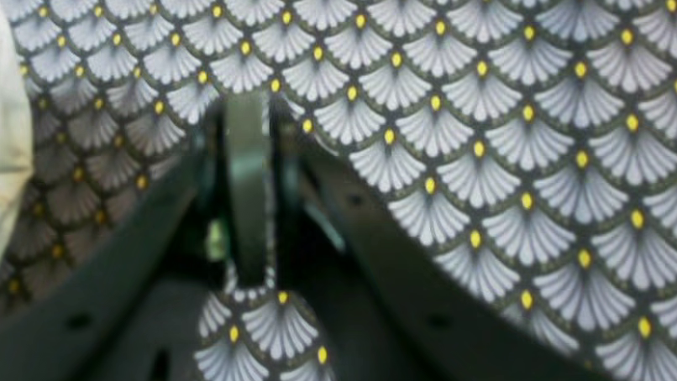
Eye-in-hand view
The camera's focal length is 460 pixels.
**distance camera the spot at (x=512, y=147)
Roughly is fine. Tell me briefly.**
I'd say 21 cm.

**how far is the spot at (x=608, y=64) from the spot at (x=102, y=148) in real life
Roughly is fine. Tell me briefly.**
That's roughly 24 cm.

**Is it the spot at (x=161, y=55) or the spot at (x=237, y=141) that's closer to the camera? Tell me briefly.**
It's the spot at (x=237, y=141).

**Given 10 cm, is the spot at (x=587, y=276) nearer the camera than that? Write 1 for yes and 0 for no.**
0

